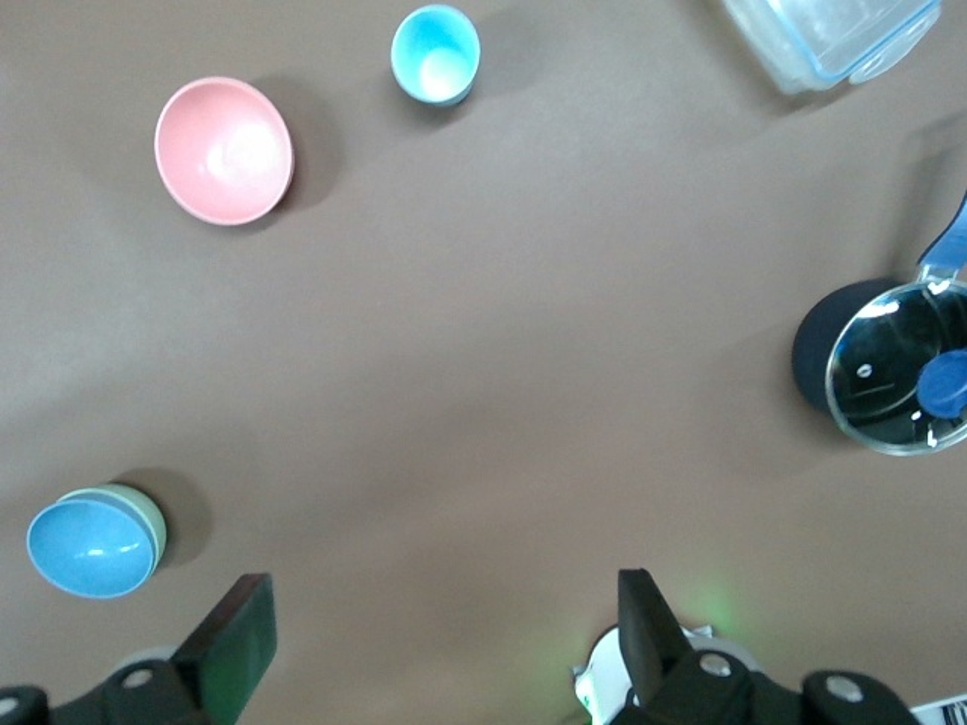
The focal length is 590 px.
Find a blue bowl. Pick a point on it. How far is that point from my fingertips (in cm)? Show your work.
Where the fingertips would meet: pixel (448, 577), depth ≈ 16.4 cm
Blue bowl: pixel (88, 547), depth ≈ 69.0 cm
Ahead = object depth − fingertip depth = 69.0 − 16.4 = 52.6 cm
Right of the fingertips ≈ -46.5 cm
Down from the fingertips ≈ 15.8 cm
Straight-line distance = √(ahead² + right² + down²) = √(52.6² + (-46.5)² + 15.8²) = 72.0 cm
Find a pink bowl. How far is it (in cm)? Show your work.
Position in the image: (222, 144)
Opposite edges: (223, 77), (223, 224)
Apparent size = 224 − 77 = 147 px
Physical size ≈ 13.9 cm
Depth = focal length × physical size / apparent size = 590 × 13.9 / 147 = 55.8 cm
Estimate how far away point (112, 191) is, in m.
0.63
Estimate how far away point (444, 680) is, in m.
0.76
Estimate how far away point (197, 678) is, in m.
0.11
